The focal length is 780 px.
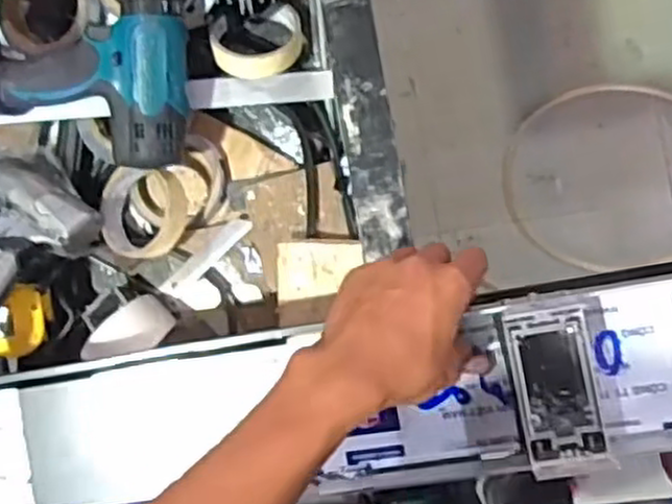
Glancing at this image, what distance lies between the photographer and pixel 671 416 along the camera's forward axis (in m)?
0.56

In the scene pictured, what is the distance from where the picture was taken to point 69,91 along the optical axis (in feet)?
2.18

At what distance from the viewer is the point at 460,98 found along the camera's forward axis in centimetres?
139.3

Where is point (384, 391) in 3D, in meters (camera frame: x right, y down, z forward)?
(0.027, 0.080, 0.464)

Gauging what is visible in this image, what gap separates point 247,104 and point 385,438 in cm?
32.4

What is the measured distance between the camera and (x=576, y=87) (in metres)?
1.38

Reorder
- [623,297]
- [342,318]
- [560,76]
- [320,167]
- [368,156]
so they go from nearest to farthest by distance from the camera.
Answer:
1. [342,318]
2. [623,297]
3. [368,156]
4. [320,167]
5. [560,76]

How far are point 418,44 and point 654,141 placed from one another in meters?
0.43

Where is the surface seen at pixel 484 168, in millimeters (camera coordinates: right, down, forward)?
(261, -150, 1396)

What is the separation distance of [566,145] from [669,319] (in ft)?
2.87

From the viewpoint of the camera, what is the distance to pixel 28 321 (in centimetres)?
72.3

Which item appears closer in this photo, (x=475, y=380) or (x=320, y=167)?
(x=475, y=380)

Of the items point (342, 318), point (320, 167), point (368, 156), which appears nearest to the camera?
point (342, 318)

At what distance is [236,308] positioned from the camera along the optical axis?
734mm

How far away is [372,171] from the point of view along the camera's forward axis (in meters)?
0.64

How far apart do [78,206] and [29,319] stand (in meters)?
0.12

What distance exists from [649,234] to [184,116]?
0.95 metres

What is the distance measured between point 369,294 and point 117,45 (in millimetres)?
329

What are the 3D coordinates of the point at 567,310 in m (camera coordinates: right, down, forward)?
(0.153, 0.038, 0.536)

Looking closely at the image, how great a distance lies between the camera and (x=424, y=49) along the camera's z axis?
54.77 inches

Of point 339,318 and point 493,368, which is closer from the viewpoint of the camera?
point 339,318

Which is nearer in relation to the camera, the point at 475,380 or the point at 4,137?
the point at 475,380

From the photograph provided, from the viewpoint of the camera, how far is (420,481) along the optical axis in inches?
23.61
